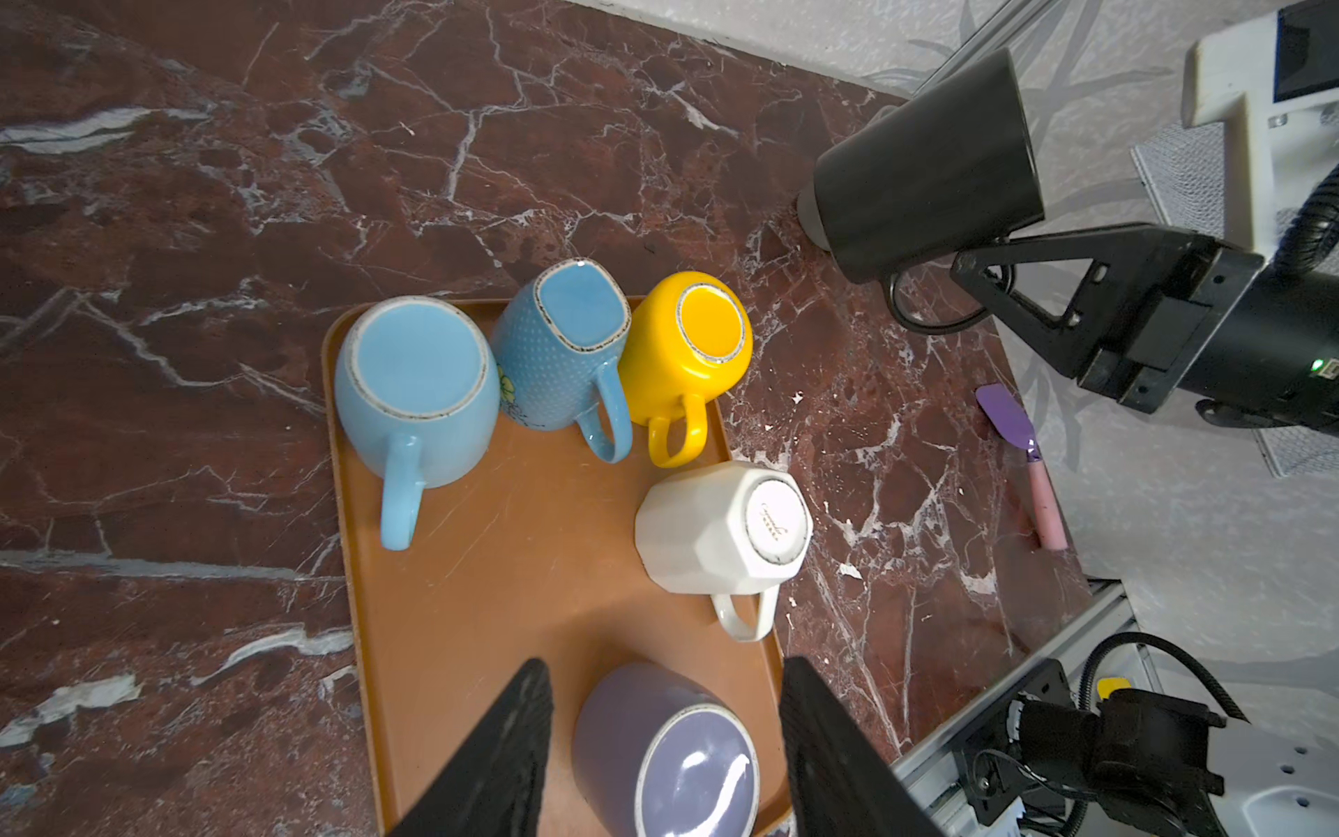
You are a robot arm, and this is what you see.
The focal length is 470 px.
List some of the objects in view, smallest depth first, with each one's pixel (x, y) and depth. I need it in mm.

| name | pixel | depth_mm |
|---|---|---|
| light blue mug | [417, 392] | 210 |
| purple mug | [655, 752] | 235 |
| blue textured mug | [558, 345] | 247 |
| white mug | [720, 531] | 263 |
| yellow mug | [690, 340] | 290 |
| brown tray | [532, 552] | 313 |
| purple spatula | [1008, 417] | 602 |

